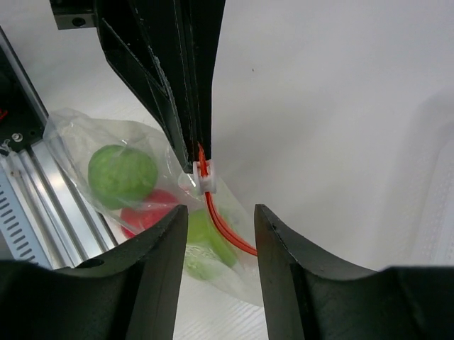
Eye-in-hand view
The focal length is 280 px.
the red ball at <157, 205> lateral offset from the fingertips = left: 8.0 cm
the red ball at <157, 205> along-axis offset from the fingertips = 10.4 cm
